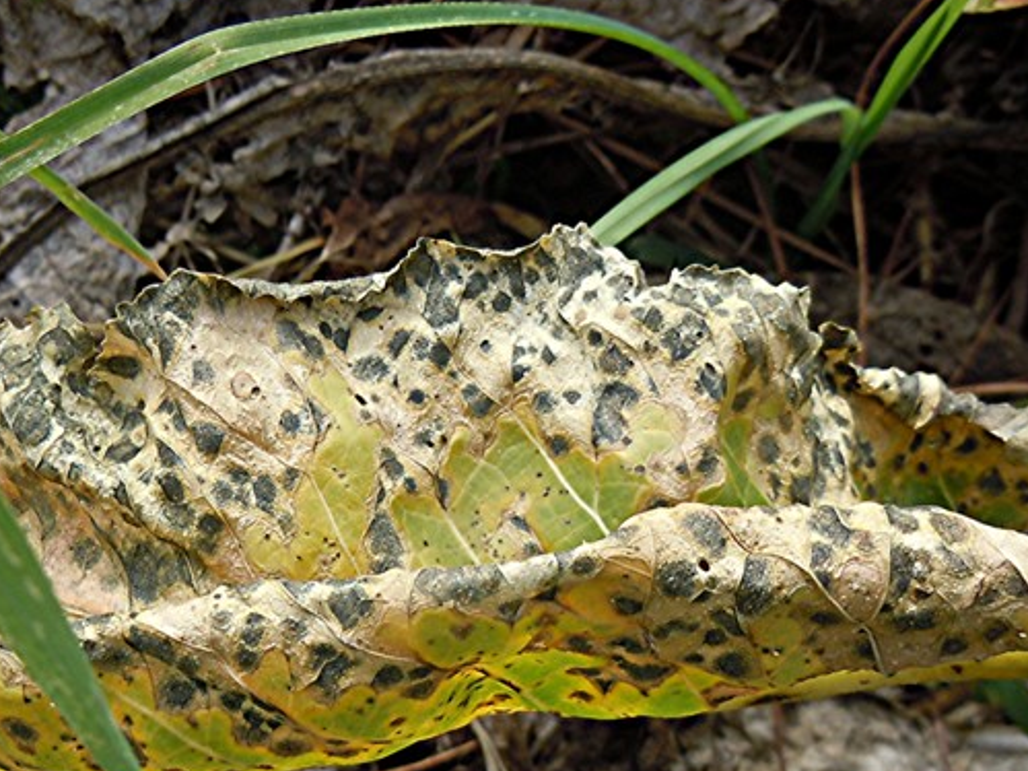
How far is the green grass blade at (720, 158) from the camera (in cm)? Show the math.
Opposite edges: (592, 235), (838, 98)
Real span ~ 9.0 cm
Span in pixels = sqrt((838 - 592)**2 + (235 - 98)**2) = 282 px
Focal length ~ 1430 px
Distance from the camera = focal length * real span / span in pixels = 1430 * 9.0 / 282 = 45.6 cm
